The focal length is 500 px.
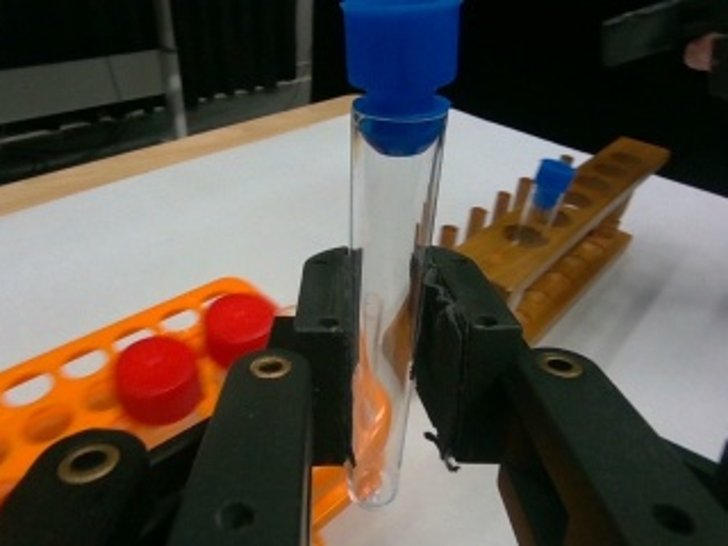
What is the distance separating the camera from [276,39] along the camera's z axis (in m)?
2.52

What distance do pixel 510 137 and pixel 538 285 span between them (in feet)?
1.08

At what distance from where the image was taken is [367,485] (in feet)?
0.34

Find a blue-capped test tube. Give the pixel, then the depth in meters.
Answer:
[394,228], 0.073 meters

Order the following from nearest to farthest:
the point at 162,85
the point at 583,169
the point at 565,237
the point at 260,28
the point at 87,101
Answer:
the point at 565,237 → the point at 583,169 → the point at 87,101 → the point at 162,85 → the point at 260,28

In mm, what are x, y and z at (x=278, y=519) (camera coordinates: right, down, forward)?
(-8, 24, 47)

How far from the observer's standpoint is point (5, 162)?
1.74 metres

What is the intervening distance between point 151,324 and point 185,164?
28.7 cm

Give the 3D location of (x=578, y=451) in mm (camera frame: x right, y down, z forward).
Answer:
(24, 20, 55)

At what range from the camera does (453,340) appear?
0.255 feet

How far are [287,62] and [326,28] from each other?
4.082 ft

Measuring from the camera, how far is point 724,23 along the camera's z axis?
0.876 ft

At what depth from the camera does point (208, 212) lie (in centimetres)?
40.5

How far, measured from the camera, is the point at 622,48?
293mm

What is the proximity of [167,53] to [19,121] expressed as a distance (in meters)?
0.70

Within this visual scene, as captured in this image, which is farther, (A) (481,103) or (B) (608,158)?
(A) (481,103)

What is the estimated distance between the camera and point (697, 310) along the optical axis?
35.7 centimetres
